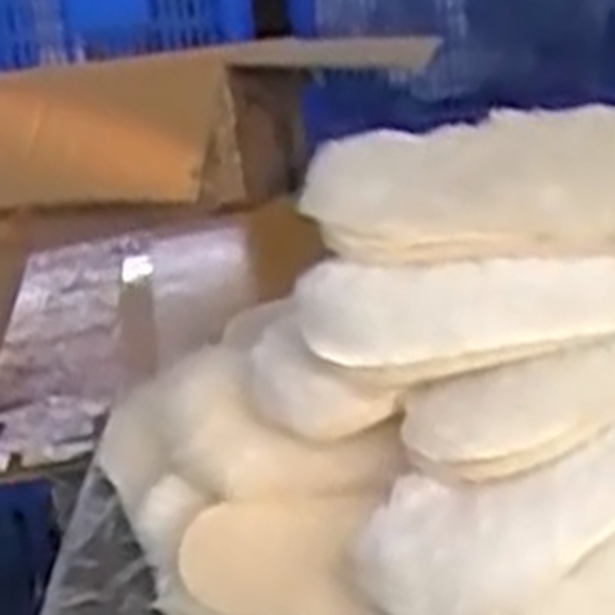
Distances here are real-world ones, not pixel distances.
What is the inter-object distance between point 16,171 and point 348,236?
27.62 inches

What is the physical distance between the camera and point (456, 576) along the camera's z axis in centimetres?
46.8

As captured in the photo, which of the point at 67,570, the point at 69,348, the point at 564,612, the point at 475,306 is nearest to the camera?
the point at 564,612

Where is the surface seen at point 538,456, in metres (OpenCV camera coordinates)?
(0.076, 0.049, 0.489)

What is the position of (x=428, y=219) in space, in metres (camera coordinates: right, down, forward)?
(0.041, -0.030, 0.516)

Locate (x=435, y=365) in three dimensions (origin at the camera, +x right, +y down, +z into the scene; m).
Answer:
(0.044, 0.020, 0.507)

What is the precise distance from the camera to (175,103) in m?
1.200

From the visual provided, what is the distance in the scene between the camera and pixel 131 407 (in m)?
0.578

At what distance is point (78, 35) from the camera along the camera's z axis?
102.49 inches

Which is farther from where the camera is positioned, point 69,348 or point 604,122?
point 69,348

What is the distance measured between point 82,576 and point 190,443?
0.260 ft

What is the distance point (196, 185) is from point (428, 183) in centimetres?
60.6

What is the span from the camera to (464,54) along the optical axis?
2458 millimetres

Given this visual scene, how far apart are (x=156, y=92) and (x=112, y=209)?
0.130 metres

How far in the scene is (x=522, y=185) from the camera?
1.706 feet

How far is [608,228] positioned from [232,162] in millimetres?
746

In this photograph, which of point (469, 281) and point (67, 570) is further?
point (67, 570)

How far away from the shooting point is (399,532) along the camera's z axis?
489 millimetres

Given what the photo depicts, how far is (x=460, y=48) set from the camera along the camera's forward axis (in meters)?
2.434

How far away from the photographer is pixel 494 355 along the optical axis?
0.510 metres

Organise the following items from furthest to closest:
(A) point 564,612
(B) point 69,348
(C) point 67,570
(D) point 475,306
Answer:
(B) point 69,348, (C) point 67,570, (D) point 475,306, (A) point 564,612

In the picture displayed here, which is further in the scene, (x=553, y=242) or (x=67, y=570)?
(x=67, y=570)

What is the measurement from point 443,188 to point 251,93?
2.393 ft
